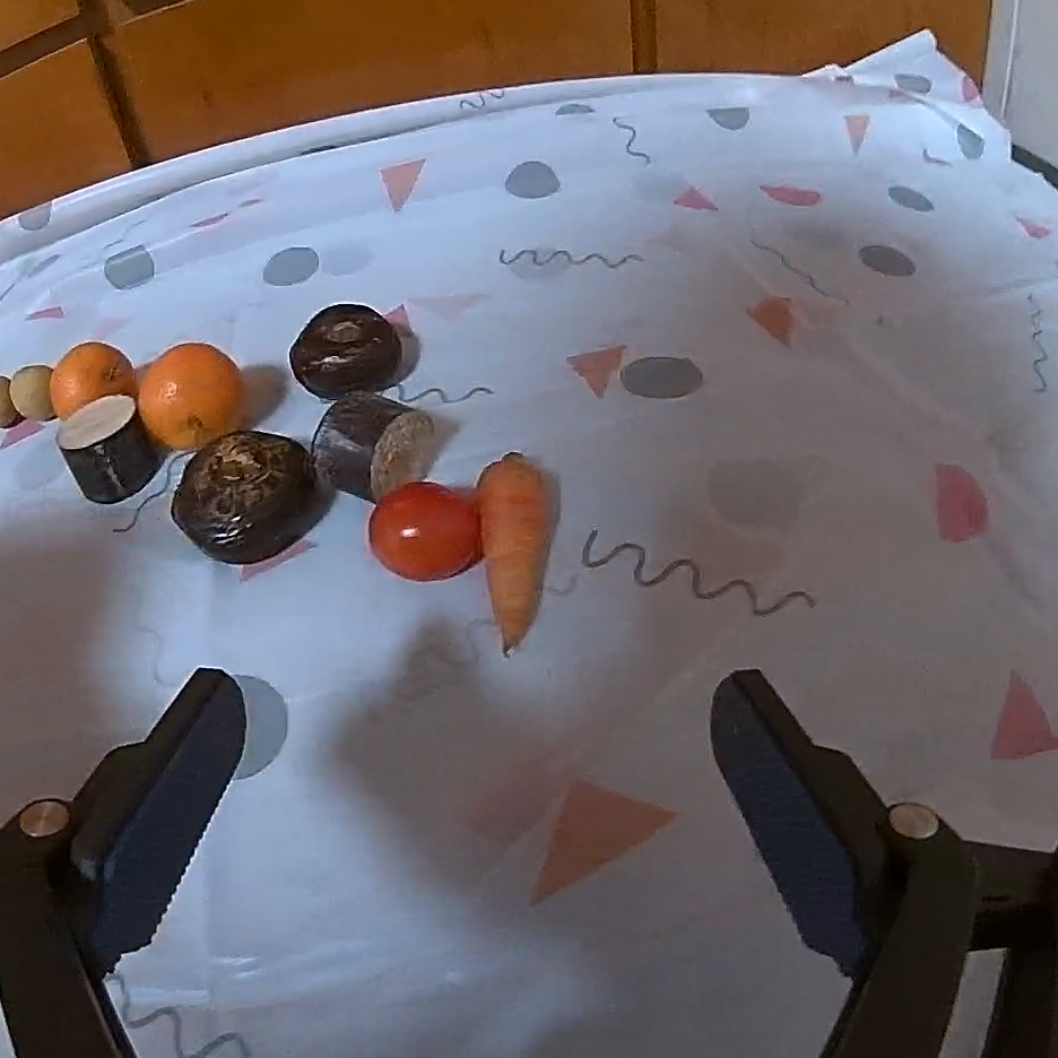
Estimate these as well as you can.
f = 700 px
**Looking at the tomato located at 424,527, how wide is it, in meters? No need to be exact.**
0.03

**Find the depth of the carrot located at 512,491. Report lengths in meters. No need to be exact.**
0.20

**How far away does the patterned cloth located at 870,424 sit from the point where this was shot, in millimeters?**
221

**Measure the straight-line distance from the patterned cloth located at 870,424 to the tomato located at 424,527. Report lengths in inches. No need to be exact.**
6

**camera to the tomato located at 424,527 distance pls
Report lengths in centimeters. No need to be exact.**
19

